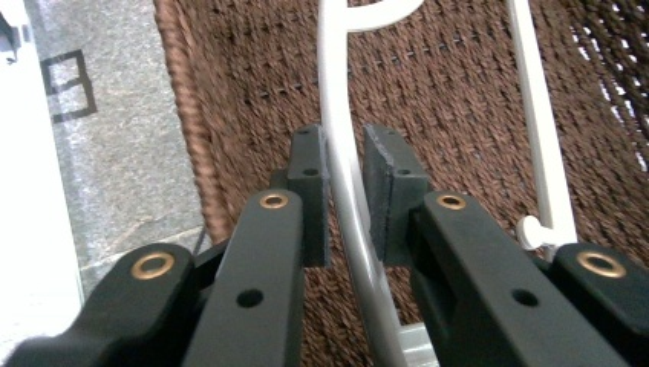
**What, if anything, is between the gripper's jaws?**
A curved, pale metallic bar runs between the two dark jaws.

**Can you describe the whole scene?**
A dark two-jawed gripper is positioned around a smooth, pale bar in front of a brown woven surface. Another pale bar with a small rounded knob is on the right. On the left are a grey stone-like surface and a bright white area.

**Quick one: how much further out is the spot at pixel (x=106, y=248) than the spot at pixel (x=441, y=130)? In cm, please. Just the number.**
59.6

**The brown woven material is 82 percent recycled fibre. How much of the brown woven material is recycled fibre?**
82 percent

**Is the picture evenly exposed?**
No, the area at the lower left is very bright and washed out, while the rest is darker.

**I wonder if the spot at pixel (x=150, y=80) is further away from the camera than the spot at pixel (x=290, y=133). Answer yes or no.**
yes

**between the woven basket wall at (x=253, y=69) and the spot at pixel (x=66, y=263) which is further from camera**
spot at pixel (x=66, y=263)

